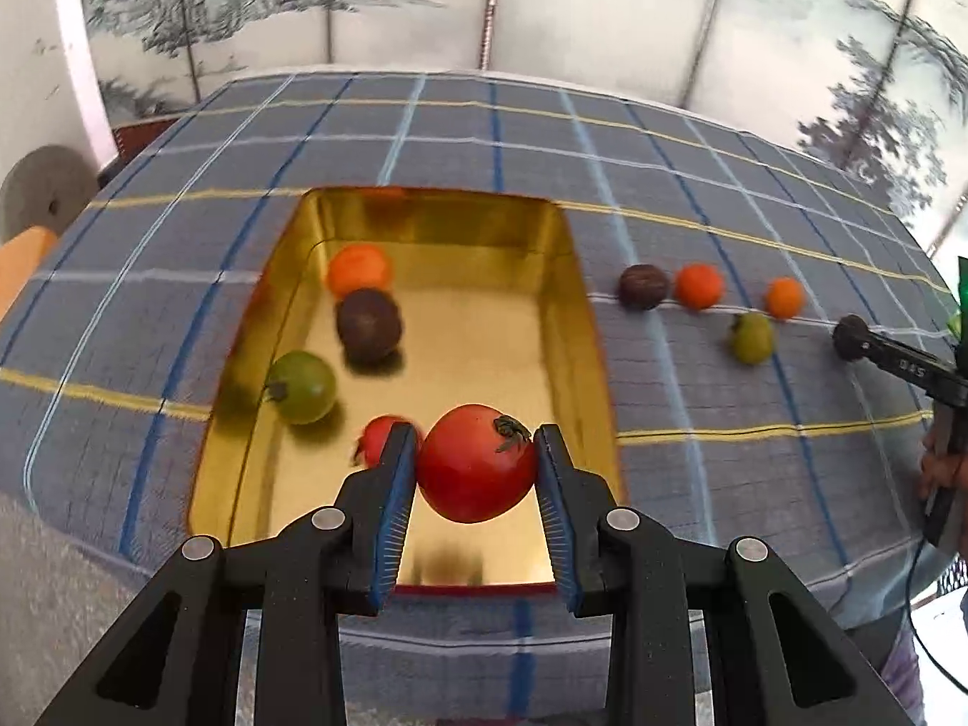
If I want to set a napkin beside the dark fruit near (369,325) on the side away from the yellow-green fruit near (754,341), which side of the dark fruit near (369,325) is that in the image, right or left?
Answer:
left
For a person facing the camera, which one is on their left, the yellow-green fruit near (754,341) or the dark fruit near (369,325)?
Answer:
the yellow-green fruit
